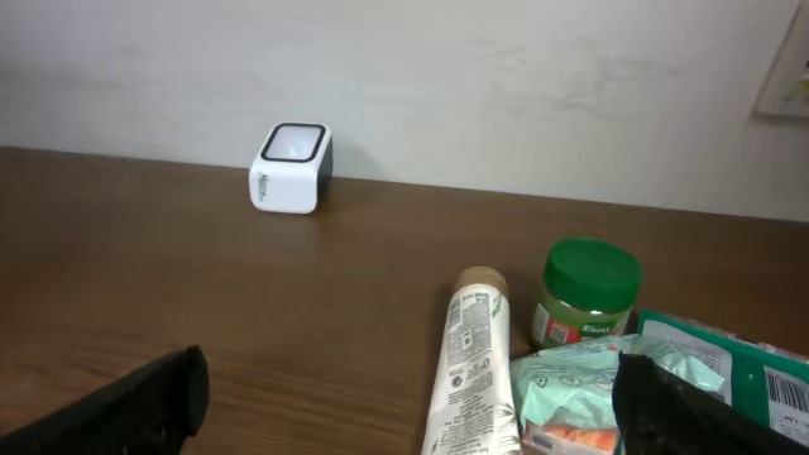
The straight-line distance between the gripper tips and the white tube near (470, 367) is 19.1 cm.
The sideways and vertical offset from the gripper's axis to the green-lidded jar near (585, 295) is 12.8 cm right and 9.1 cm down.
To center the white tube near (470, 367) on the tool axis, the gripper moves 4.5 cm right and 12.6 cm down.
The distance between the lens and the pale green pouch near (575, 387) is 23.1 cm.
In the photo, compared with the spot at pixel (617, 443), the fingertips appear higher.
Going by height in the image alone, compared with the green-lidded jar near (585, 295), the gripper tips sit lower.
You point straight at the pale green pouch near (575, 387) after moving 9.8 cm right and 10.8 cm down.
